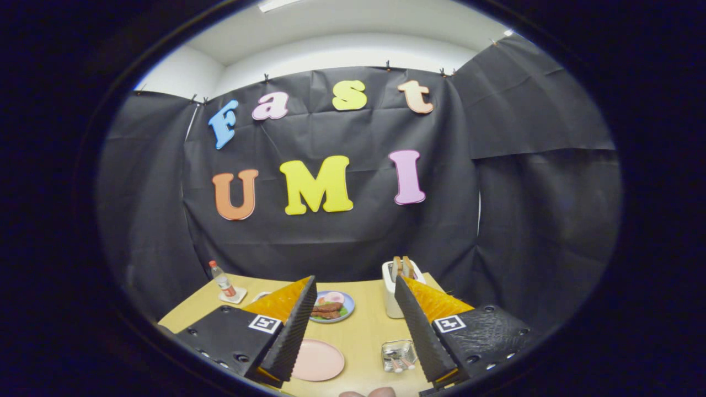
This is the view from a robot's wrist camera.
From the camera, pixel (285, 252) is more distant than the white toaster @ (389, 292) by 15.3 inches.
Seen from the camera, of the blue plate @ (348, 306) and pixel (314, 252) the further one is pixel (314, 252).
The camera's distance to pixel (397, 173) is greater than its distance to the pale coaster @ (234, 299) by 14.3 inches.
